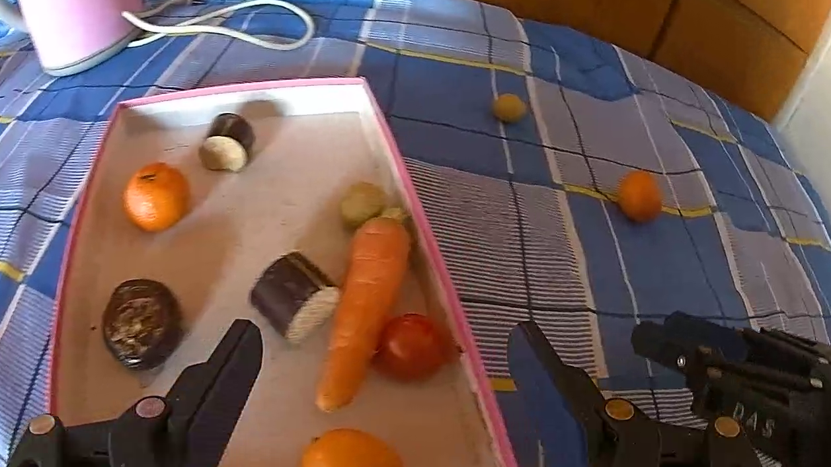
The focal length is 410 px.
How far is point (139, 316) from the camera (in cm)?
15.6
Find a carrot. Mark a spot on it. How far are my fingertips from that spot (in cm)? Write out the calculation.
Where the fingertips would meet: pixel (382, 321), depth ≈ 13.1 cm
Carrot: pixel (366, 304), depth ≈ 17.7 cm
Forward = object depth − fingertip depth = 17.7 − 13.1 = 4.6 cm
Right of the fingertips ≈ -0.7 cm
Down from the fingertips ≈ 0.5 cm
Distance = √(forward² + right² + down²) = √(4.6² + (-0.7)² + 0.5²) = 4.7 cm
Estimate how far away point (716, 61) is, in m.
0.465
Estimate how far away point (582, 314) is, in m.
0.214
